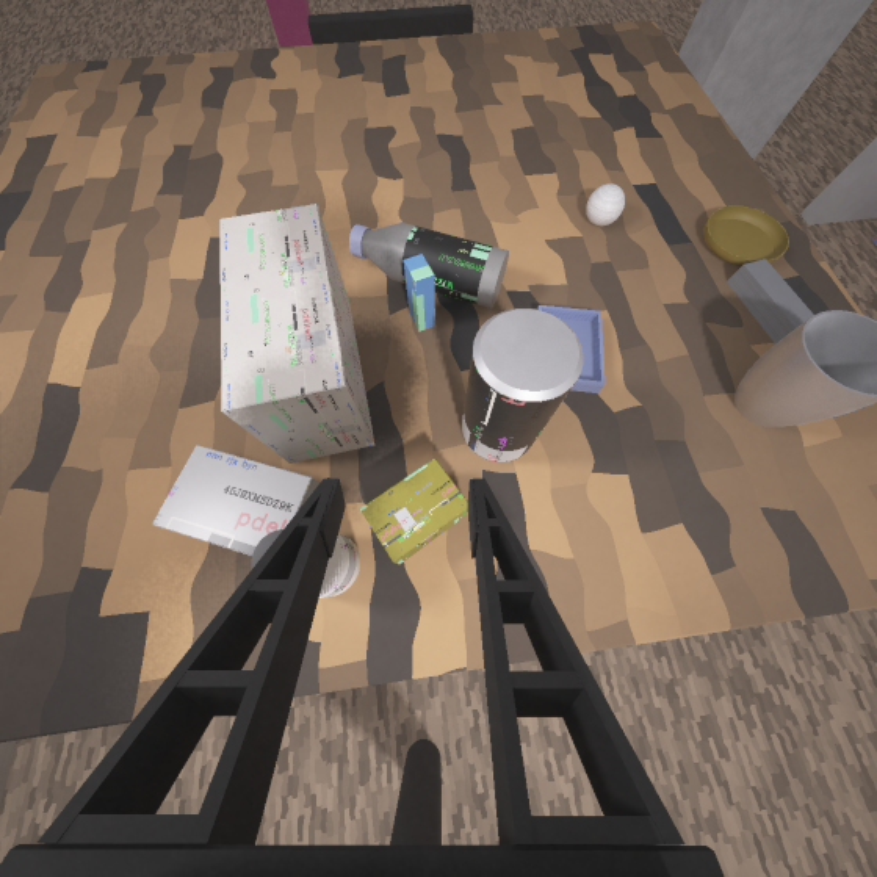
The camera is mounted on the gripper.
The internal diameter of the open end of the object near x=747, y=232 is 0.08 meters.
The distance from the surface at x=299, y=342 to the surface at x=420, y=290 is 0.13 meters.
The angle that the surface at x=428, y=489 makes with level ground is 0 deg.
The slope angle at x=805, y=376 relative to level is 89 deg.
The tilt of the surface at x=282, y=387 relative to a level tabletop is 0 deg.
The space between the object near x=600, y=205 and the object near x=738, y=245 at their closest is 0.09 meters.
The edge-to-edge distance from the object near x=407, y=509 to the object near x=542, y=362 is 0.04 meters.
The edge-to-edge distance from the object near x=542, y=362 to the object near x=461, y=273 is 0.09 meters.
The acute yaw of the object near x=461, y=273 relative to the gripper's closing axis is 20 deg.
